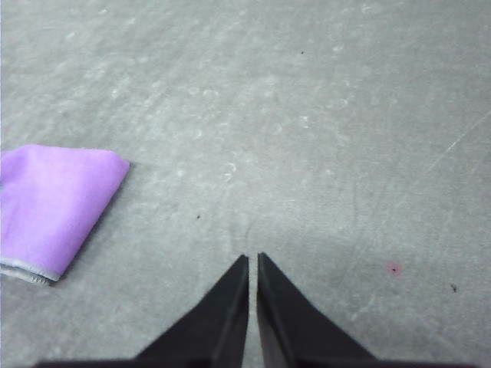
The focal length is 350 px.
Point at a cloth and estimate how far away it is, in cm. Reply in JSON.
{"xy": [57, 188], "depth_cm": 31.5}
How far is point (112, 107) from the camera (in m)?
0.42
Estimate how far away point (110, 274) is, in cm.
28.0
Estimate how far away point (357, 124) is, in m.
0.33
